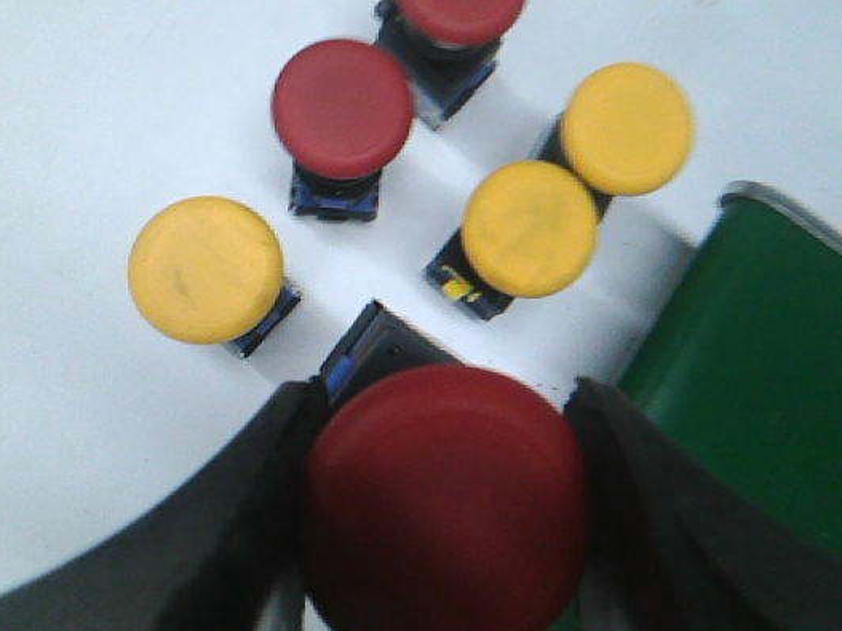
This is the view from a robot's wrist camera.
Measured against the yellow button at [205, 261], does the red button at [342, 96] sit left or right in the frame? right
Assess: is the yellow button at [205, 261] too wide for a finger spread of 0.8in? Yes
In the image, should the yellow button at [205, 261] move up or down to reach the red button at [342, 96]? up
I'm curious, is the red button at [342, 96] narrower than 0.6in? No
